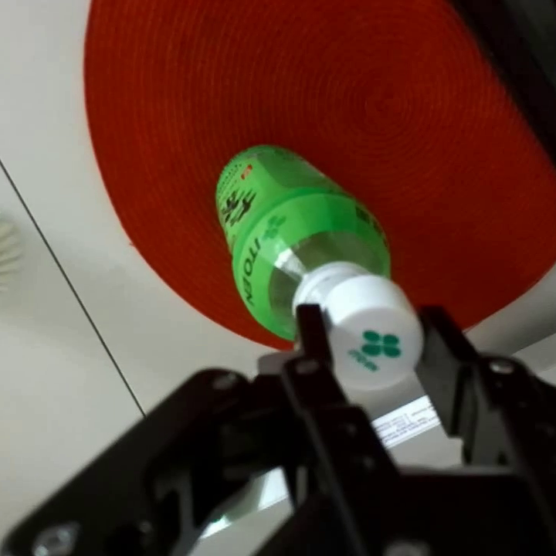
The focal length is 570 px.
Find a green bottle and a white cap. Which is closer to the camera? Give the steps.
Green bottle: at (305, 238), depth ≈ 21.1 cm
White cap: at (371, 315), depth ≈ 16.2 cm
Compare the depths: 16.2 < 21.1
Closer to the camera: white cap
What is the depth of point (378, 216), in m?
0.39
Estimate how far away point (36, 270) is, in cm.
37.4
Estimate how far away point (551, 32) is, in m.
0.29
